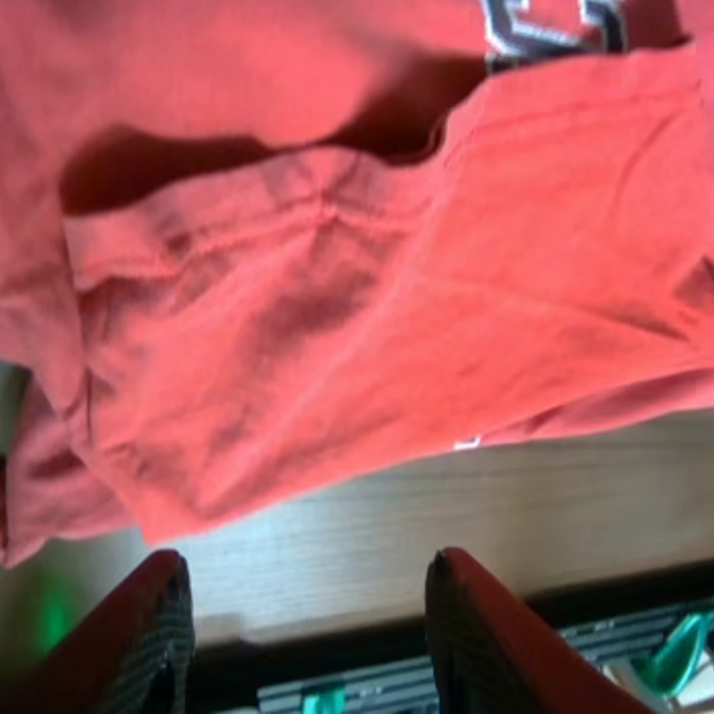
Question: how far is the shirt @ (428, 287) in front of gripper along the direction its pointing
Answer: approximately 12.4 cm

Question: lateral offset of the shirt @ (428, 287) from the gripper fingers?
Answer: right: 3.8 cm

